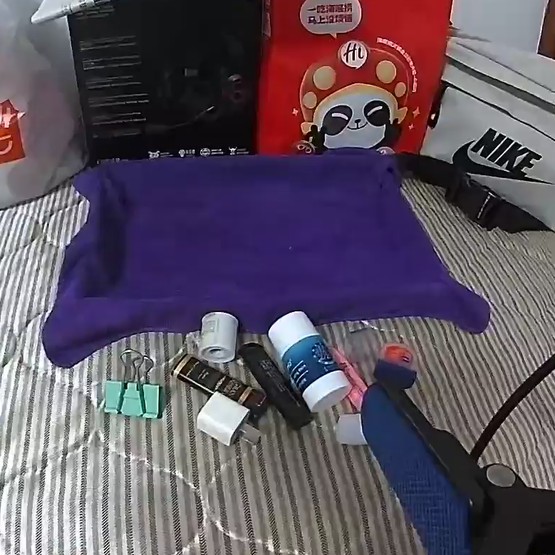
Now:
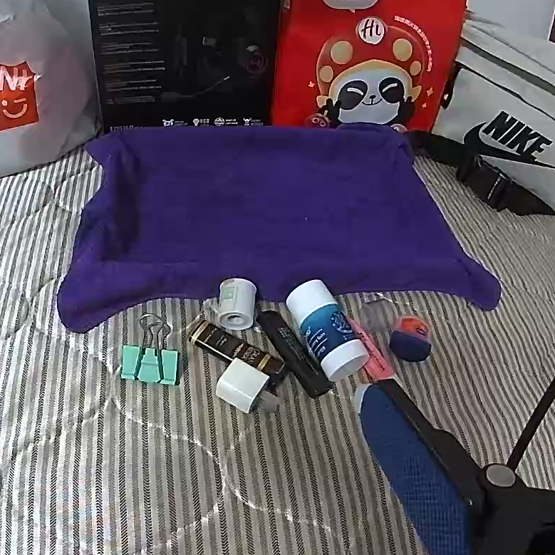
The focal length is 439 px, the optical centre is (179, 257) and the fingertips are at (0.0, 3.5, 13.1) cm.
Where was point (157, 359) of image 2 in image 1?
[140, 394]
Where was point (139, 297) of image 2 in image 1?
[124, 331]
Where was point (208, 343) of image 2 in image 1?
[190, 377]
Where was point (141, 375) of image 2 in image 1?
[124, 409]
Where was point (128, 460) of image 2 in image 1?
[111, 492]
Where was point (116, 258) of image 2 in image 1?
[101, 293]
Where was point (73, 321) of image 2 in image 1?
[58, 356]
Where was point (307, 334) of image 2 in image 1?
[288, 366]
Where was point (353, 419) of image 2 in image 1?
[335, 451]
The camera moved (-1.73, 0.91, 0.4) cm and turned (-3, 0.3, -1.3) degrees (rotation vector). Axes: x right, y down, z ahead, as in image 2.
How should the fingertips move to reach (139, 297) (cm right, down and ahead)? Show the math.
Match in image 1: (124, 331)
Lens distortion: too large to triangulate
Depth ≈ 35.7 cm
Right of the camera = (x − centre x) × depth ÷ focal length = (139 − 179) × 35.7 ÷ 439 = -3.3 cm
Down from the camera = (y − centre y) × depth ÷ focal length = (297 − 257) × 35.7 ÷ 439 = 3.3 cm
From the fingertips = (right, down, depth) − fingertips = (-3.3, 3.3, 35.7) − (0.0, 3.5, 13.1) = (-3.3, -0.2, 22.6) cm
Between the fingers? no
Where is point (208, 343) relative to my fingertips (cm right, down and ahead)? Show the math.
Match in image 1: (190, 377)
Lens distortion: small
Without the rotation = (190, 377) rotated by (3, -0.3, 1.3) degrees = (185, 353)
Disparity in x = 185 − 208 = -23 px
Pixels from centre = 185 − 179 = 6 px
Depth = (focal length × move right − pixels from centre × move ahead) ÷ disparity = (439 × (-1.73) − 6 × 0.4) ÷ (-23) = (-759.47 − 2.4) ÷ (-23) = -761.87 ÷ (-23) = 33.1 cm
Right of the camera = (x − centre x) × depth ÷ focal length = (208 − 179) × 33.1 ÷ 439 = 2.2 cm
Down from the camera = (y − centre y) × depth ÷ focal length = (343 − 257) × 33.1 ÷ 439 = 6.5 cm
From the fingertips = (right, down, depth) − fingertips = (2.2, 6.5, 33.1) − (0.0, 3.5, 13.1) = (2.2, 3.0, 20.0) cm
Between the fingers? no
